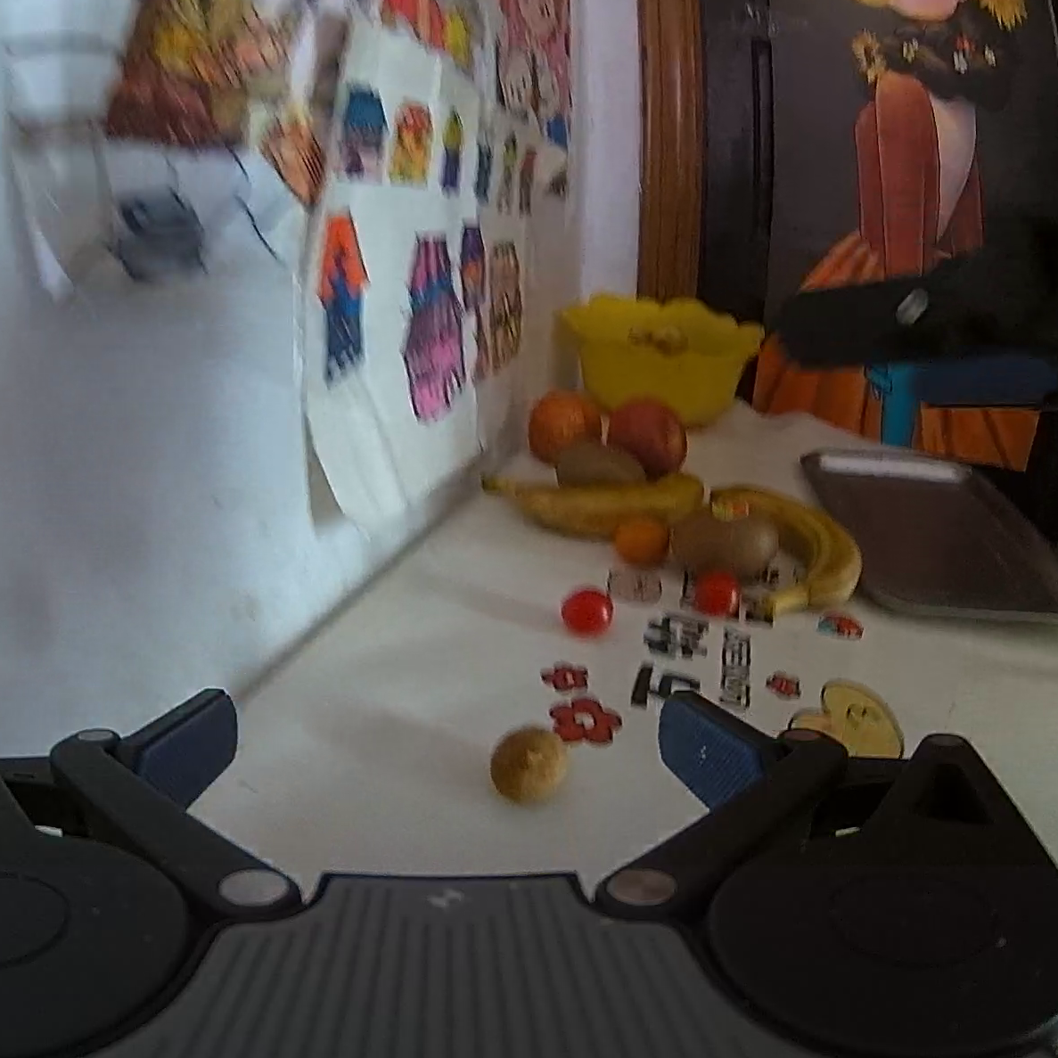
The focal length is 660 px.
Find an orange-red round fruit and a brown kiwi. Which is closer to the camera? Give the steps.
Orange-red round fruit: at (565, 417), depth ≈ 54.7 cm
Brown kiwi: at (585, 466), depth ≈ 46.3 cm
Compare the depths: 46.3 < 54.7
Answer: brown kiwi
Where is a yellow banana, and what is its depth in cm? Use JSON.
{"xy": [812, 538], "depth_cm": 38.3}
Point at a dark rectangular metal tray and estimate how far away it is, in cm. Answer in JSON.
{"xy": [946, 546], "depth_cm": 41.9}
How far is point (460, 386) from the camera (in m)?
0.441
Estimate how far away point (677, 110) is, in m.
0.641
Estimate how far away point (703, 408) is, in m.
0.646
